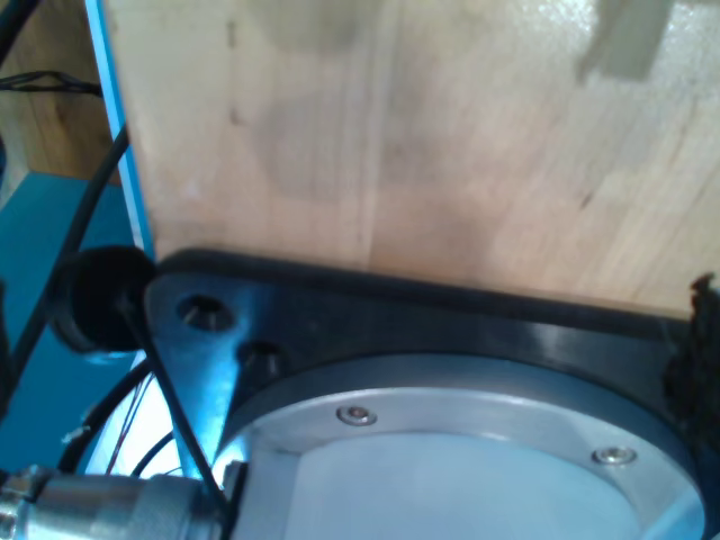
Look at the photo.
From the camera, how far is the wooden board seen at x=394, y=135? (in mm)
103
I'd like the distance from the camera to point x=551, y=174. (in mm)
105
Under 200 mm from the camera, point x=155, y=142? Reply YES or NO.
YES
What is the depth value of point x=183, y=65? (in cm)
10.0
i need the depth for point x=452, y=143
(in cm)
10.3
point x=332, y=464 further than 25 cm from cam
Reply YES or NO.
NO
